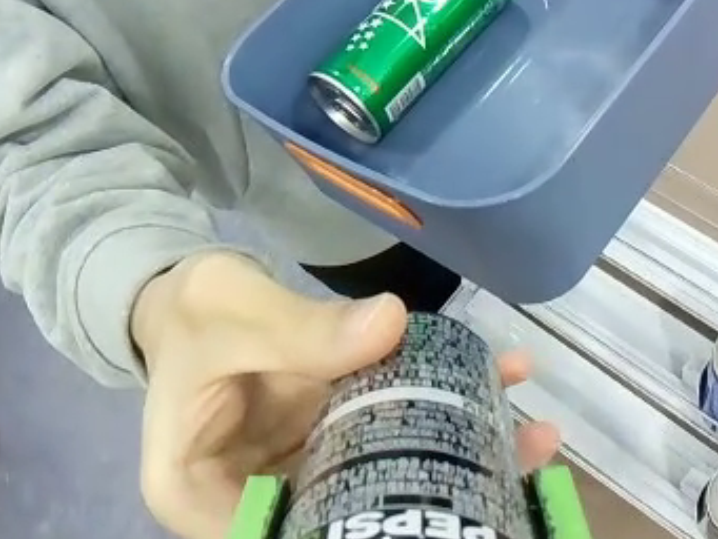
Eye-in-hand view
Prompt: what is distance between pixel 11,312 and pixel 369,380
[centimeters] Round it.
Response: 221 cm

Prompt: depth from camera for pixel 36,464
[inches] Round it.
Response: 72 in

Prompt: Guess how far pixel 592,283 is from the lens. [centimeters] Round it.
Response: 61 cm

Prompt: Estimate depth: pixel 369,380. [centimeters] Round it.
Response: 16 cm

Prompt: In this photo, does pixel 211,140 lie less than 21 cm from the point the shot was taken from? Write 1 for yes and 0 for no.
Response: 0

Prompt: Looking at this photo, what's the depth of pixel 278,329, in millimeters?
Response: 209 mm

